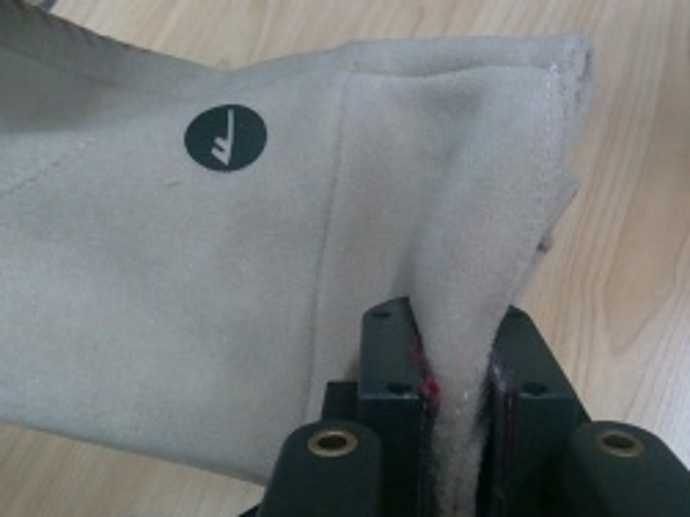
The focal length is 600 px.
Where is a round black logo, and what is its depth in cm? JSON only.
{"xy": [224, 138], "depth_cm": 14.7}
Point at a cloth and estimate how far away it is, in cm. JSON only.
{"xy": [83, 284], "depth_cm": 12.8}
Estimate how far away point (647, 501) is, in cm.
6.1
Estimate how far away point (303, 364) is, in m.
0.12
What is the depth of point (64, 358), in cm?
11.9
